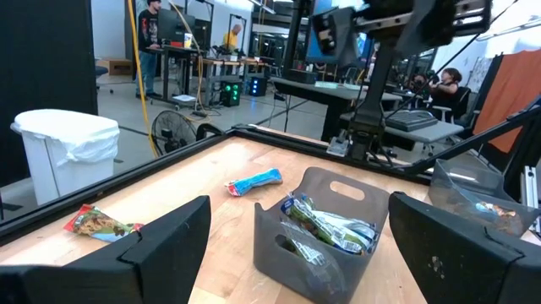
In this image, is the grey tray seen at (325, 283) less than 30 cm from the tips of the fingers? yes
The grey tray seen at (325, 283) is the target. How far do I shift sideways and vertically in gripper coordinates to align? 4.3 cm right; 16.3 cm down
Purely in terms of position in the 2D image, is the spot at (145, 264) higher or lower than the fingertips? lower
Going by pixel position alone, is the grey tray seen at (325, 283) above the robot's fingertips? no
